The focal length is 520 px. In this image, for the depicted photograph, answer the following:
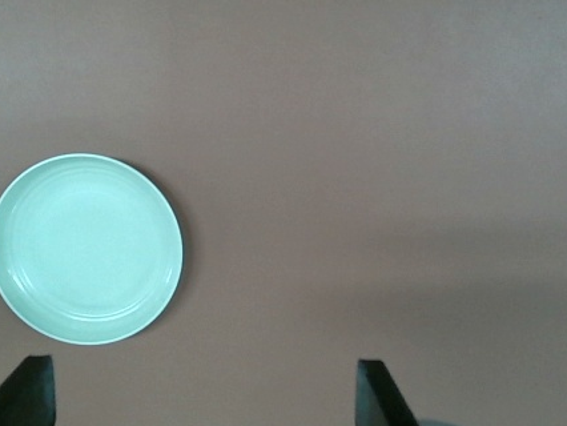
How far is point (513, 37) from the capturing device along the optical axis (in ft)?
1.735

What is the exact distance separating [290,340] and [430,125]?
0.270m

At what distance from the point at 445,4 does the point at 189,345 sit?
444 millimetres

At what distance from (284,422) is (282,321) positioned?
0.384 ft

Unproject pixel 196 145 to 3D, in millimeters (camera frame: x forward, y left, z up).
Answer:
(525, 90, 70)

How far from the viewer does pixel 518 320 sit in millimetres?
580

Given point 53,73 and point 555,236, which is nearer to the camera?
point 53,73

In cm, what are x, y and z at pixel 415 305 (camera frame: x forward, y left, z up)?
(57.0, -14.1, -9.8)

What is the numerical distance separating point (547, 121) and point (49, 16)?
1.711 ft

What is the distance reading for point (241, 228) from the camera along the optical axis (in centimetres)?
54.3

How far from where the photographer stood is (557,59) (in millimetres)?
536

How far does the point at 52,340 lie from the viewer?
0.550 meters

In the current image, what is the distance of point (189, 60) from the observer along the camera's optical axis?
51.0 centimetres

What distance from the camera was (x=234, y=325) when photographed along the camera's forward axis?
56.1cm

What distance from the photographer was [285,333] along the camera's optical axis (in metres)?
0.566

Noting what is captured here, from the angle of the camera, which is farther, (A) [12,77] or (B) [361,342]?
(B) [361,342]

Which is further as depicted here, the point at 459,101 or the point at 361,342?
the point at 361,342

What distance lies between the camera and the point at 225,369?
568 mm

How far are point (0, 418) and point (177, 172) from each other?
0.426m

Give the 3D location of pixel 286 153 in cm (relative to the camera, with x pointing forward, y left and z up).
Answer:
(53.3, -0.3, 6.2)

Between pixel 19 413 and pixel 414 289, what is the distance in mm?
488
